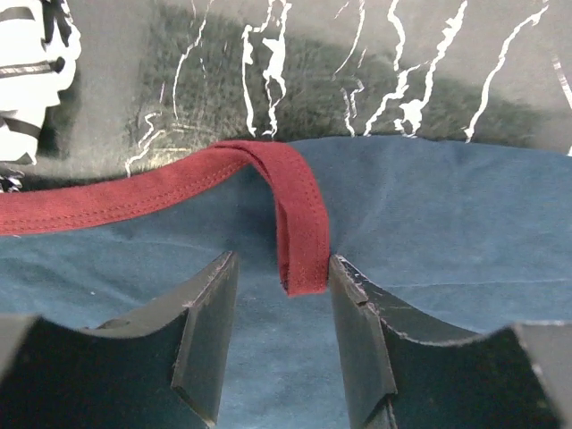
1. Was the camera aimed too far right to have the striped cloth at 40,49 centred?
Yes.
2. If the robot turned its wrist camera as little as possible so that the striped cloth at 40,49 ended up dead centre, would it turn right or left?
Left.
